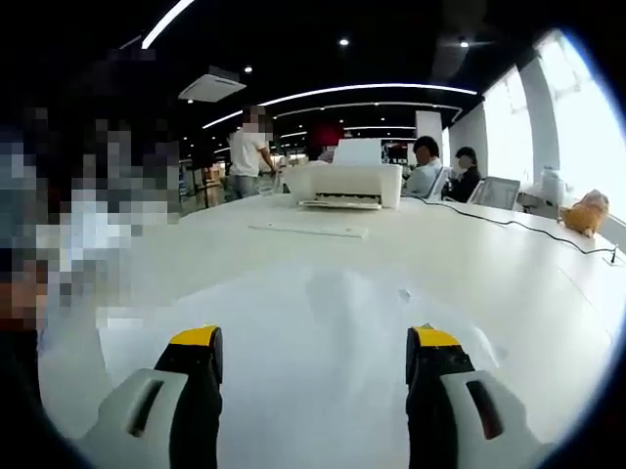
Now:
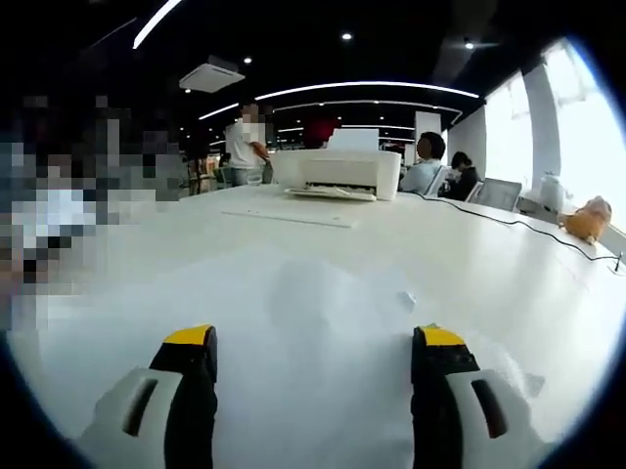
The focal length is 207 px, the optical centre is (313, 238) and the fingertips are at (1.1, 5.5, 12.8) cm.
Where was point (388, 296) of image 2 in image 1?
[395, 298]
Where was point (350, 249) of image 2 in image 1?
[362, 257]
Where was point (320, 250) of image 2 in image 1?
[338, 259]
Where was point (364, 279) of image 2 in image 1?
[374, 284]
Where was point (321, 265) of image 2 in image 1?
[335, 273]
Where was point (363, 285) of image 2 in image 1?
[373, 289]
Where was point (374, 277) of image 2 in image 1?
[382, 279]
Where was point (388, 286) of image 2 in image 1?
[396, 289]
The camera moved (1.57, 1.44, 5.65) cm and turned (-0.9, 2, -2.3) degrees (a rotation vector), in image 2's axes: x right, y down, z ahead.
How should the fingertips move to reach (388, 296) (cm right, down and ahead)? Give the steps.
Match in image 1: (395, 298)
Lens distortion: small
Without the rotation = (395, 298) rotated by (0.9, -2, 2.3) degrees = (384, 297)
Shift in x = 384 − 388 = -4 px, too small to triangulate
Depth ≈ 15.8 cm
Right of the camera ≈ 6.2 cm
Down from the camera ≈ 4.8 cm
Offset = (right, down, depth) − fingertips = (6.2, 4.8, 15.8) − (1.1, 5.5, 12.8) = (5.1, -0.7, 3.0) cm
Is that point where the fingertips would close? no
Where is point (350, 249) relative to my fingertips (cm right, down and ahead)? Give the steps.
Match in image 1: (362, 257)
Lens distortion: small
Without the rotation = (362, 257) rotated by (0.9, -2, 2.3) degrees = (354, 255)
Shift in y = 255 − 249 = 6 px, too small to triangulate
Depth ≈ 25.1 cm
Right of the camera = (x − centre x) × depth / focal length = (350 − 313) × 25.1 / 207 = 4.5 cm
Down from the camera = (y − centre y) × depth / focal length = (249 − 238) × 25.1 / 207 = 1.3 cm
Offset = (right, down, depth) − fingertips = (4.5, 1.3, 25.1) − (1.1, 5.5, 12.8) = (3.4, -4.2, 12.3) cm
Is that point where the fingertips would close? no
